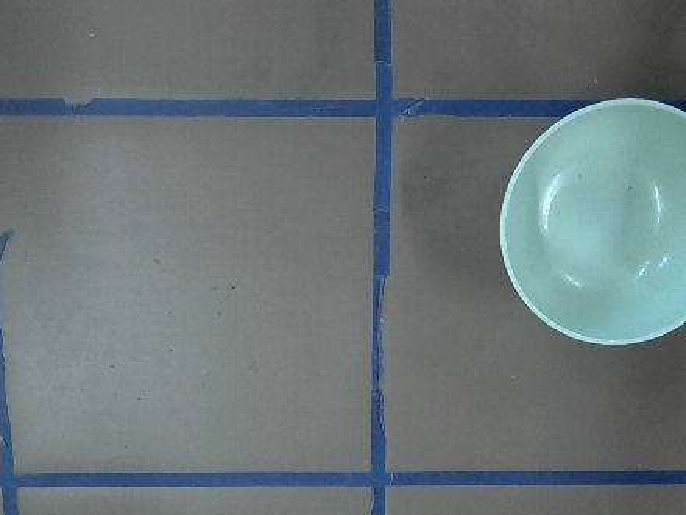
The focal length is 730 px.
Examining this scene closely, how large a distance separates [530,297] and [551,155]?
3.43 inches

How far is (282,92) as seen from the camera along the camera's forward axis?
447mm

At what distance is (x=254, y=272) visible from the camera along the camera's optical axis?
0.461m

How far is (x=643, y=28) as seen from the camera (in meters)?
0.436

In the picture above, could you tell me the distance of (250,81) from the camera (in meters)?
0.447

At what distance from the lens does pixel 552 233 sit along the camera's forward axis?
0.451 m

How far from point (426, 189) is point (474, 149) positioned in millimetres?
38

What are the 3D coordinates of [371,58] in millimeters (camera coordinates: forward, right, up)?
(443, 18, 119)

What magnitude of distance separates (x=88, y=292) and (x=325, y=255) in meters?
0.152

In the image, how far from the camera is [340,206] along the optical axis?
45.5 cm

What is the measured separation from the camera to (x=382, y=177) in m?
0.452

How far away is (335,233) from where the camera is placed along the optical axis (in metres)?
0.457

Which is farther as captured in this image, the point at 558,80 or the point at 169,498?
the point at 169,498

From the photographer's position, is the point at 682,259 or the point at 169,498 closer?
the point at 682,259

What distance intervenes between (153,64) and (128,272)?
0.418 feet

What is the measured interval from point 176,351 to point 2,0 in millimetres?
232

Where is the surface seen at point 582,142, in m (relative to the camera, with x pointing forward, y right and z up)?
(0.428, 0.142, 0.068)

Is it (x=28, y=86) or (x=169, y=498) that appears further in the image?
(x=169, y=498)

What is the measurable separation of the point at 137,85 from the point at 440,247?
20.8 cm

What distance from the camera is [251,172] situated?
1.488 ft

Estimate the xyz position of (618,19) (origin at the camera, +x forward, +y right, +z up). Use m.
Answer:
(0.436, 0.165, 0.142)
